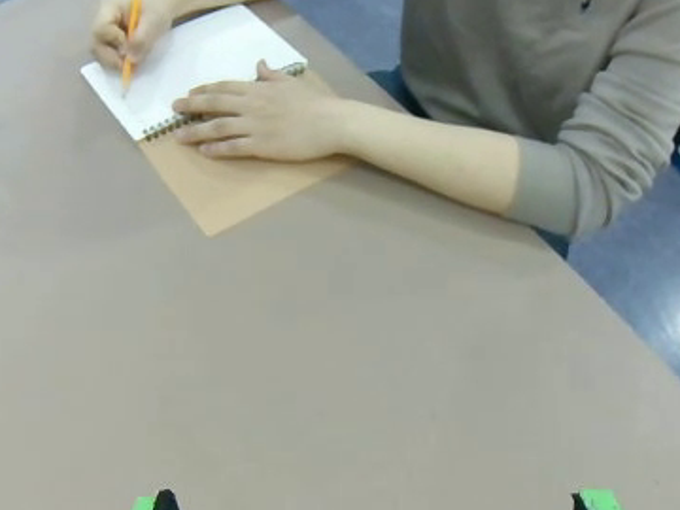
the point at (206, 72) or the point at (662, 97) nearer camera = point at (662, 97)
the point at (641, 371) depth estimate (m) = 0.559
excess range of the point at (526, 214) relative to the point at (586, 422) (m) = 0.093
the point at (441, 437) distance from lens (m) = 0.511
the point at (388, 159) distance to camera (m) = 0.631
